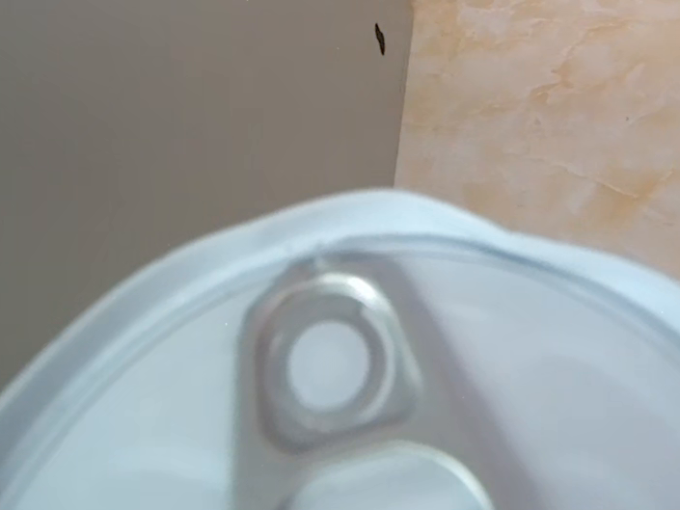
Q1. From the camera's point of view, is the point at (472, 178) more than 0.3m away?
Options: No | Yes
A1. Yes

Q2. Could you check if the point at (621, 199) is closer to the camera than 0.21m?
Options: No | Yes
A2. No

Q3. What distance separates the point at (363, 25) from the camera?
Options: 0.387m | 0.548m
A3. 0.387m

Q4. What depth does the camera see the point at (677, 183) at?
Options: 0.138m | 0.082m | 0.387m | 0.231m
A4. 0.387m

